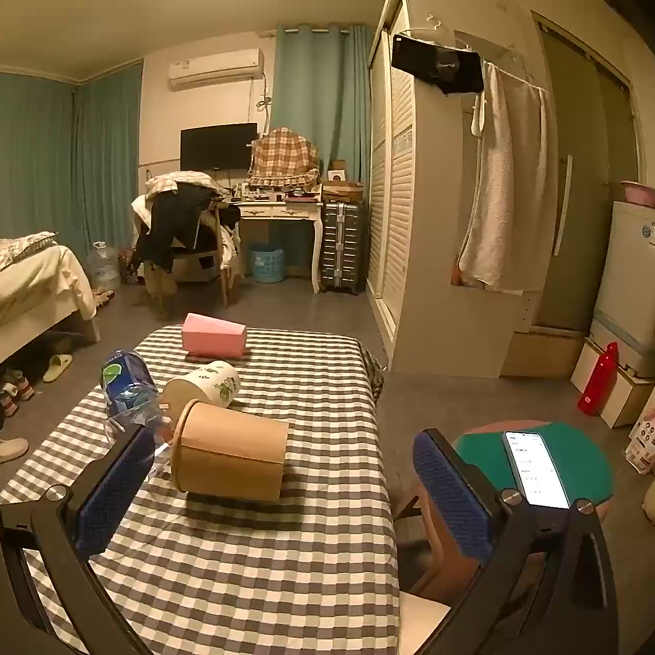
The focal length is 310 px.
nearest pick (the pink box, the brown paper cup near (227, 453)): brown paper cup
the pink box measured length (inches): 4.0
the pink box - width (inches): 2.3
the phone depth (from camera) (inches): 12.4
